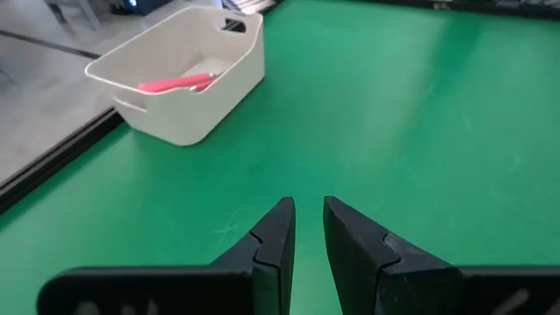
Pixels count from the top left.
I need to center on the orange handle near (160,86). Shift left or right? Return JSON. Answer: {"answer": "left"}
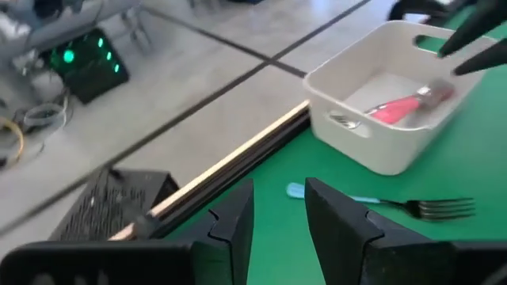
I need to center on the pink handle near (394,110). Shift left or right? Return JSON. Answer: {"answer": "right"}
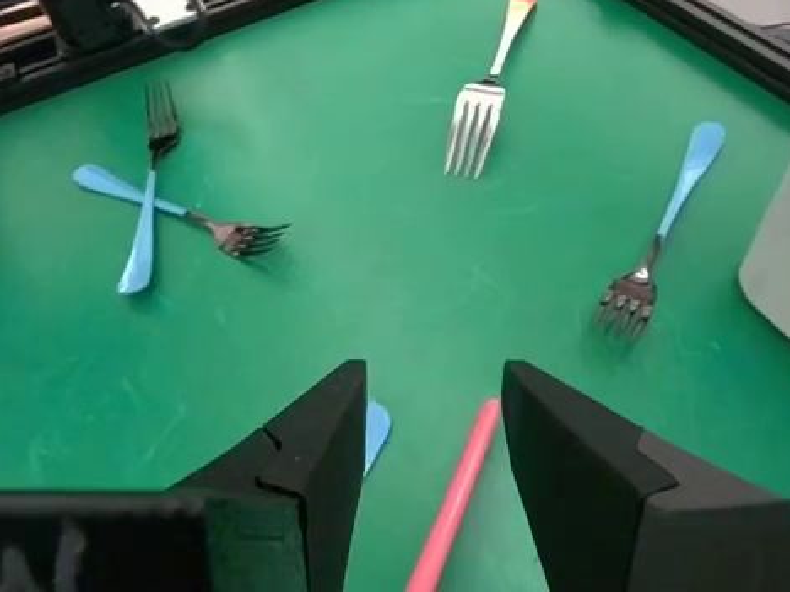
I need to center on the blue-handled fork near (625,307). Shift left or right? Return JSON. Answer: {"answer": "right"}
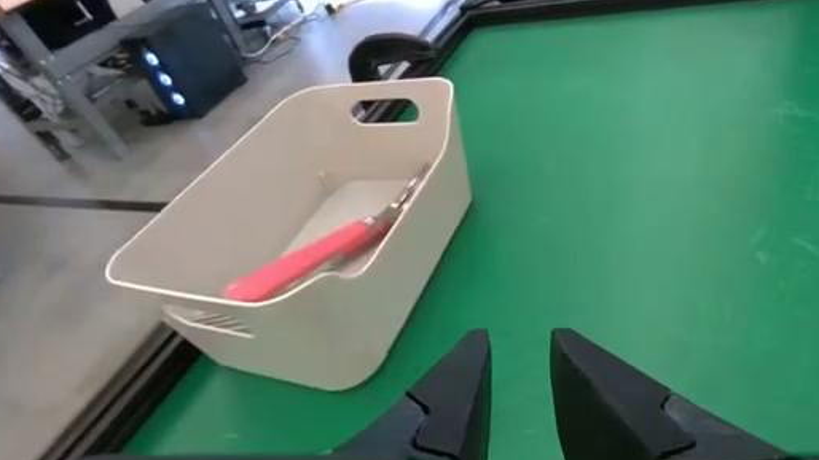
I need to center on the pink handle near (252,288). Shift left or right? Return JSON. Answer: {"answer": "left"}
